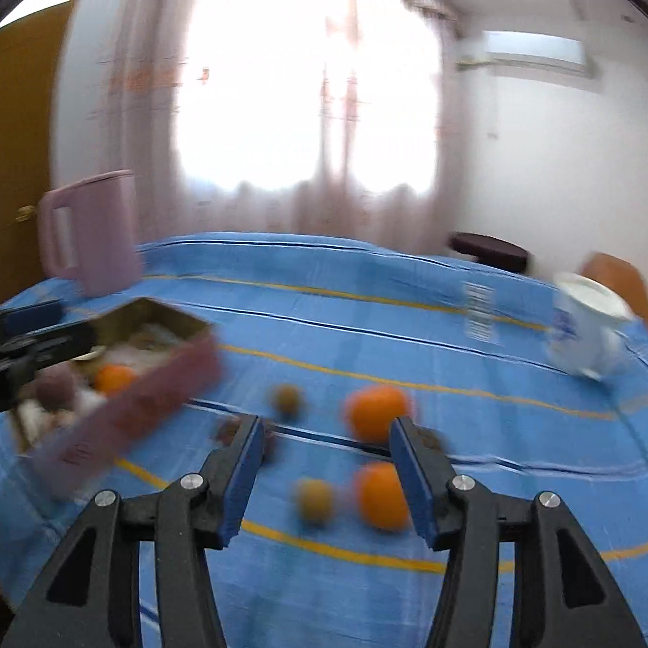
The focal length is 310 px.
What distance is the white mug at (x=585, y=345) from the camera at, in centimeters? 24.4
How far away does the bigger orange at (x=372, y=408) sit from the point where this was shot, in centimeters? 19.0
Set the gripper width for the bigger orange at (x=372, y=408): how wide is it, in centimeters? 4.0
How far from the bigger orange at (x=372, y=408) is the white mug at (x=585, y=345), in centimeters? 26.4
